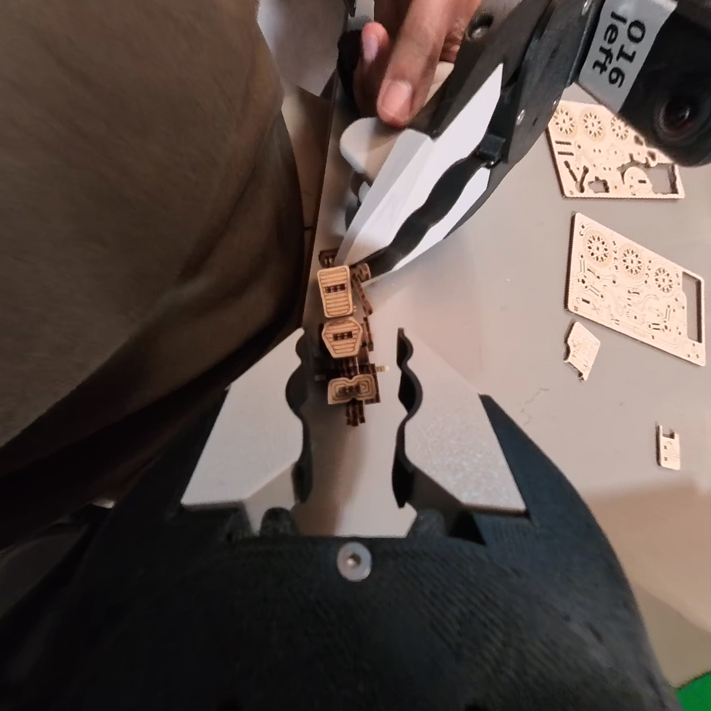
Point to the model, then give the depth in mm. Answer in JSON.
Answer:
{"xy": [348, 346], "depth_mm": 137}

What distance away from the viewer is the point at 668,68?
0.123 m

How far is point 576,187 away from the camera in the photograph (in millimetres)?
259

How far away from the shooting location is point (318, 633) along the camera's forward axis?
0.138 ft

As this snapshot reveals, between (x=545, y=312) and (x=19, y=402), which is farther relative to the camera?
(x=545, y=312)

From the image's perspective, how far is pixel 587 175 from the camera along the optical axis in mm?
264

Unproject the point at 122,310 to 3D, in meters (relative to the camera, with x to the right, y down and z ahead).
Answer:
(-0.066, -0.013, 0.085)

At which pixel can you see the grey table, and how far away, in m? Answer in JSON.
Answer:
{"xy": [500, 308], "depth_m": 0.218}

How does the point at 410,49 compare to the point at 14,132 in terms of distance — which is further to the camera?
the point at 410,49

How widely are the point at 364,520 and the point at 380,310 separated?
12.3 cm

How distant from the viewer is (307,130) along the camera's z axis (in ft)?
0.755

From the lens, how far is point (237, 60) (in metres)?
0.100

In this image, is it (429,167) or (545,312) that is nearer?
(429,167)

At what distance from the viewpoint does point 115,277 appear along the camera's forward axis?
0.261 feet

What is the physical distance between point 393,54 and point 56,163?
0.143m

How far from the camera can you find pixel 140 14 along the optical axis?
0.235ft

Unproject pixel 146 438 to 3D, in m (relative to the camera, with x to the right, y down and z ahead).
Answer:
(-0.116, 0.046, 0.165)

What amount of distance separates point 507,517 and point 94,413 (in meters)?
0.157

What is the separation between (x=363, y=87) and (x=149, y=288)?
0.539 feet
